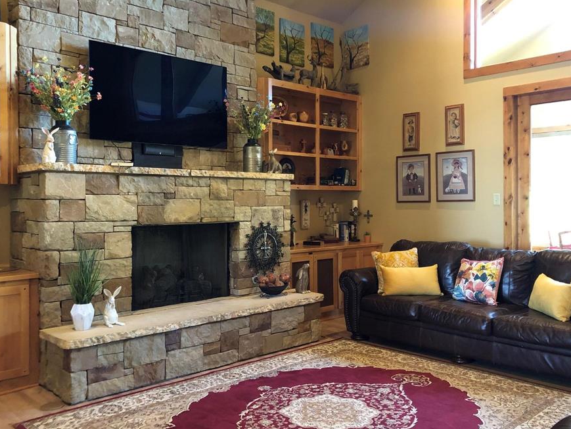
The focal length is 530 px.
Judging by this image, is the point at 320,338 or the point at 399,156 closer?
the point at 320,338

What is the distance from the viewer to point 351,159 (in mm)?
6521

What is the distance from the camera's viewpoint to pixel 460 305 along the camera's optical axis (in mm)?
4355

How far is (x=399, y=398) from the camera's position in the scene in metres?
3.42

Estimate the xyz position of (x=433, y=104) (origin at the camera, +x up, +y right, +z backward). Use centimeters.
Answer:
(122, 164, -587)

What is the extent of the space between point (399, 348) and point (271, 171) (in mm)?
2018

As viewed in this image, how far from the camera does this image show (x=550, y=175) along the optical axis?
501cm

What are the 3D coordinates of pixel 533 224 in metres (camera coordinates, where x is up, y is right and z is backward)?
(-0.09, 2.41, -5.15)

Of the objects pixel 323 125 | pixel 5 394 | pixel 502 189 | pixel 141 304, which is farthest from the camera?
pixel 323 125

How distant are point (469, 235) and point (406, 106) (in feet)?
5.43

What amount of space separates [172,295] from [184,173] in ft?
3.51

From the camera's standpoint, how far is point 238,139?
531 centimetres

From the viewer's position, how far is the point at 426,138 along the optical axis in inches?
234

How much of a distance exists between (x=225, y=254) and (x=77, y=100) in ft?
6.06

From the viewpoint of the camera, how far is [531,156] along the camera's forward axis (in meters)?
5.15

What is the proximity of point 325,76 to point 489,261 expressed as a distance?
3.16m

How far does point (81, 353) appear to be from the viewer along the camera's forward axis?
3.43 metres

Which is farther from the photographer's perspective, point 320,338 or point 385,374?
point 320,338

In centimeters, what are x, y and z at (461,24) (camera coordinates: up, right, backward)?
(200, 186, -558)

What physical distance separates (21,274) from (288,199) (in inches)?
98.5

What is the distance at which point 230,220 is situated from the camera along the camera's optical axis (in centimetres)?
472

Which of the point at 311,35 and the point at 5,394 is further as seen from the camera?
the point at 311,35

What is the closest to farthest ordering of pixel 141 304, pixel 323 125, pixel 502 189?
1. pixel 141 304
2. pixel 502 189
3. pixel 323 125
